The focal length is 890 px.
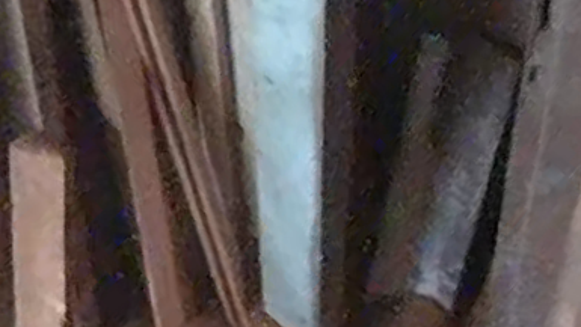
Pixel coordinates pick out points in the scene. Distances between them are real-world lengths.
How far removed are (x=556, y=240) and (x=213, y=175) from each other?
1.575 ft

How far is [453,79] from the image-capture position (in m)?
1.222

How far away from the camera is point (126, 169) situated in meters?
1.248

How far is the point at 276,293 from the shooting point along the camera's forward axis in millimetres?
1379

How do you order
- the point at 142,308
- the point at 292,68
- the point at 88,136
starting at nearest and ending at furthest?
1. the point at 292,68
2. the point at 88,136
3. the point at 142,308

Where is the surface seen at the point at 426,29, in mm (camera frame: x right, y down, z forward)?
(185, -183, 1196)

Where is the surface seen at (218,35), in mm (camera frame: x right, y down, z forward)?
(-91, -163, 1141)

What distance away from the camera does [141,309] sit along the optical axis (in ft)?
4.403

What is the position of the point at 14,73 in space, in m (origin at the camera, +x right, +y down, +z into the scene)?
(-0.344, -0.115, 1.166)

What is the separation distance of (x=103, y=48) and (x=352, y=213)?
0.494 meters

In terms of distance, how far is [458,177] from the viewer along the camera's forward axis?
132.2cm

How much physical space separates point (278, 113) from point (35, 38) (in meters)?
0.312

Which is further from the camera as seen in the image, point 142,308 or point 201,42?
point 142,308

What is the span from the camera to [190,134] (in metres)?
1.232

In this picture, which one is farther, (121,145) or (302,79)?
(121,145)

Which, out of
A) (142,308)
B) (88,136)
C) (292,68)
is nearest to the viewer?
(292,68)

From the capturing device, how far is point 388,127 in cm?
133.3

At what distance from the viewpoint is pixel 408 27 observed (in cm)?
121.3

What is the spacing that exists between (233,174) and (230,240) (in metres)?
0.114

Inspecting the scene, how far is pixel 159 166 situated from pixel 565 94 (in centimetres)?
55.9

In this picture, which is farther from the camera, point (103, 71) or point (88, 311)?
point (88, 311)

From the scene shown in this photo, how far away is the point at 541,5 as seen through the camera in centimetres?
99.8

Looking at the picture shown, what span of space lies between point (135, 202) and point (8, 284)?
0.211m
